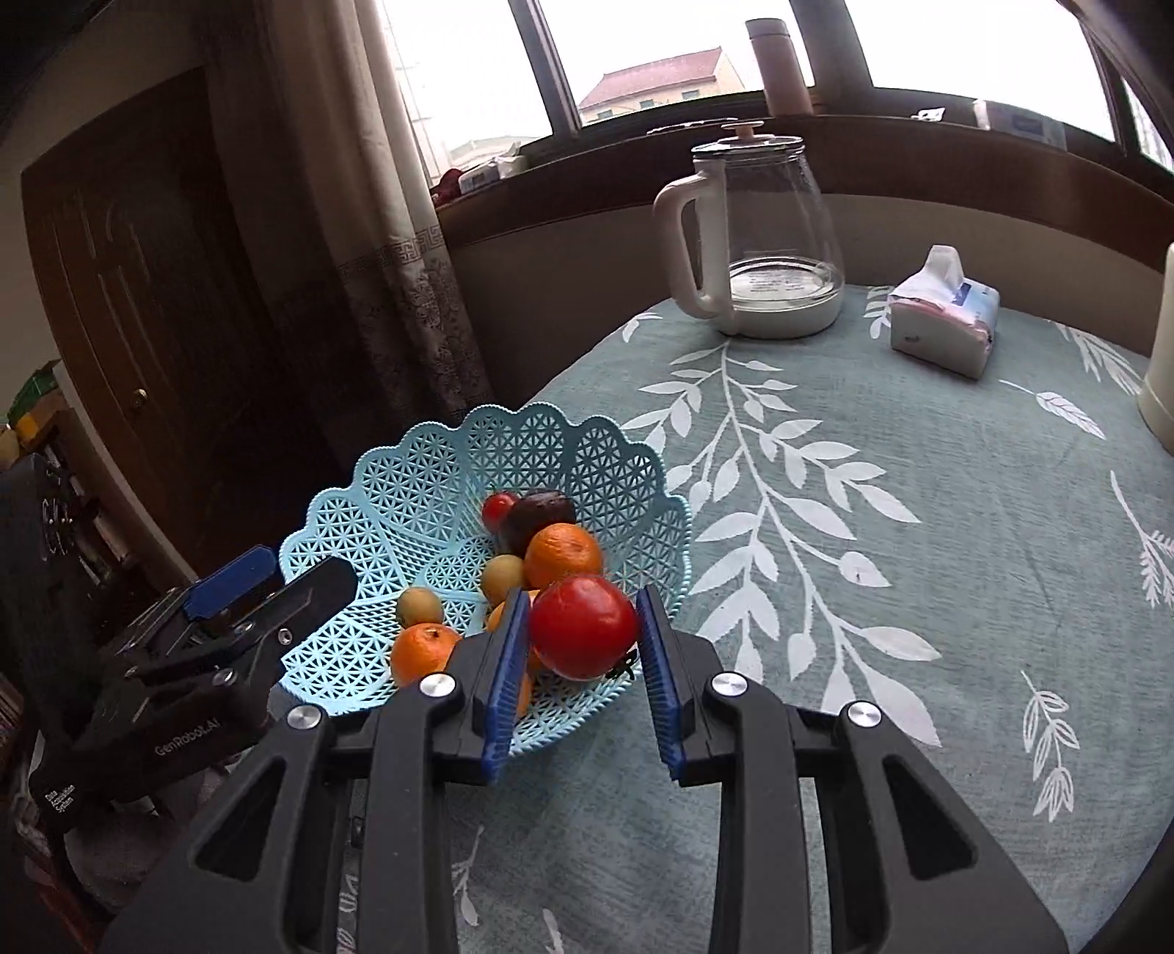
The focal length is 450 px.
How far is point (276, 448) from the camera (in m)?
1.367
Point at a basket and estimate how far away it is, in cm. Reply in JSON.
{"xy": [405, 521], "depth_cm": 27.3}
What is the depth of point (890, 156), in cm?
35.9
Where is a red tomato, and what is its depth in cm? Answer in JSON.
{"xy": [585, 624], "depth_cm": 11.0}
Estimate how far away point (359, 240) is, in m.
0.846
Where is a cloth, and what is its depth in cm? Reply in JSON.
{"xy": [939, 541], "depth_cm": 18.2}
